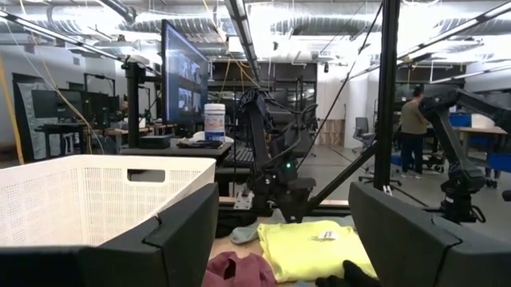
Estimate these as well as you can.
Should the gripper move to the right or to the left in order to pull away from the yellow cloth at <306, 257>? left
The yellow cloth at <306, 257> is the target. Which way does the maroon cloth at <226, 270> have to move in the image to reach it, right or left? right
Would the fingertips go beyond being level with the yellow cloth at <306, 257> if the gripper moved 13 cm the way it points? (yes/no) no
